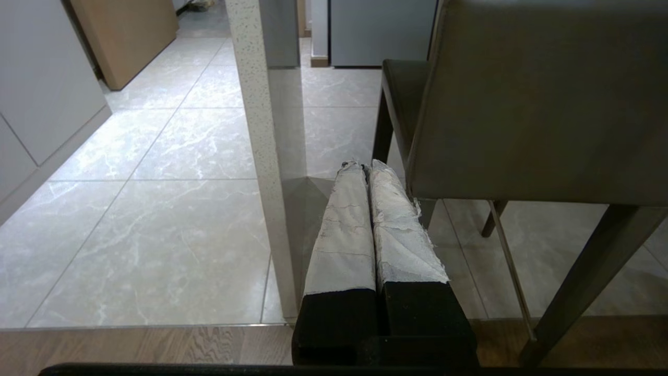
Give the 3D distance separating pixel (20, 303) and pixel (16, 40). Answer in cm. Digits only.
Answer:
92.6
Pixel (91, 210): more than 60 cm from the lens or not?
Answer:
Yes
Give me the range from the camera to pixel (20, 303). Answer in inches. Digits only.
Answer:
35.6
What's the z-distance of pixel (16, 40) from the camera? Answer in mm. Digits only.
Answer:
1189
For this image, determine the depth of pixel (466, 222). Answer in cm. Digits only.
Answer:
115.1
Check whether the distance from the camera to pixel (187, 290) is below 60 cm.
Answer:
No
